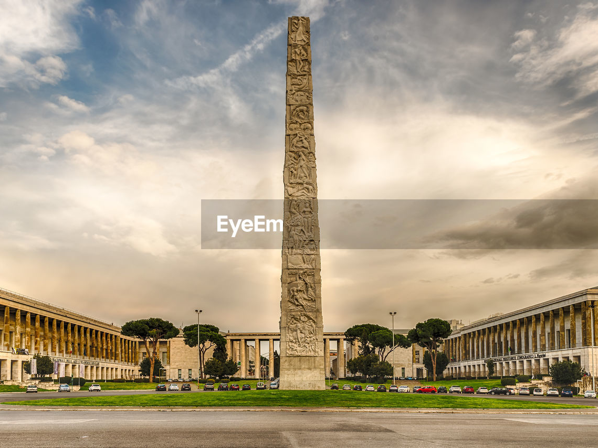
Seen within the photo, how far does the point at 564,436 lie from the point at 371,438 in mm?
6558

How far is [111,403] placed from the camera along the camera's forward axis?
36.9m

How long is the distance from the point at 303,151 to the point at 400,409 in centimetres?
2060

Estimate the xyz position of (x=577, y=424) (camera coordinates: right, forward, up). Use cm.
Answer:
(1160, 2639, -837)

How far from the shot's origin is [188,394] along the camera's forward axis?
46.2 meters

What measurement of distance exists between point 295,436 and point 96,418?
37.6 feet

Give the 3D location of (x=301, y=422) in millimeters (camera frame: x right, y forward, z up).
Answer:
(105, 25047, -7848)

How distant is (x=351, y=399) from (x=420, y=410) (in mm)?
5491

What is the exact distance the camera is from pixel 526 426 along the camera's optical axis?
2490 cm

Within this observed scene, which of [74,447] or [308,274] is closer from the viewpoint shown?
[74,447]

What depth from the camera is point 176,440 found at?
18251 millimetres

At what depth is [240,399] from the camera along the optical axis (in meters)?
38.8

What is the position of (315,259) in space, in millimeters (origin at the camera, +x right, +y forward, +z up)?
(1222, 46026, -2569)

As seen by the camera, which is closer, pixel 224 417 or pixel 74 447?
pixel 74 447

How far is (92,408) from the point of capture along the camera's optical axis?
113 feet

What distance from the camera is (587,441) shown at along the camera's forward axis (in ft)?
62.8

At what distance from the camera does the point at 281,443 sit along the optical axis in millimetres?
17690

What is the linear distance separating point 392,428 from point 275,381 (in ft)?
175

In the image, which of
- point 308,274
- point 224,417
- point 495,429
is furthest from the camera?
point 308,274

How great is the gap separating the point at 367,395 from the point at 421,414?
10.1 metres

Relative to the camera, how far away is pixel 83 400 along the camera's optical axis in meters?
40.1

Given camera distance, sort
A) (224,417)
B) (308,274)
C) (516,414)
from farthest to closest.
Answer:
(308,274) > (516,414) > (224,417)

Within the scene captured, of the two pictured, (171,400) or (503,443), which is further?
(171,400)
